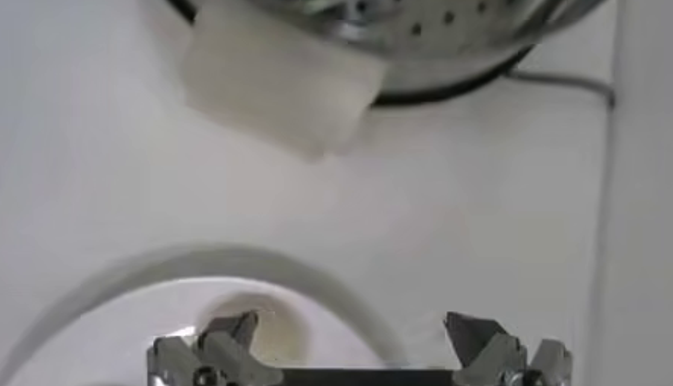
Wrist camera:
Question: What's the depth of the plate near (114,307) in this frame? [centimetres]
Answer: 33.1 centimetres

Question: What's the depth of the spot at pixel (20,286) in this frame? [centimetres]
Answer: 34.0 centimetres

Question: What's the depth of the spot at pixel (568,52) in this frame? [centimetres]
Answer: 47.4 centimetres

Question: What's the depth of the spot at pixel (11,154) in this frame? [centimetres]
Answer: 35.3 centimetres

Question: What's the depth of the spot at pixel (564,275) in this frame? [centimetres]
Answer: 43.6 centimetres

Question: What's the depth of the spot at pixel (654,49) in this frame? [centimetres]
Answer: 49.4 centimetres

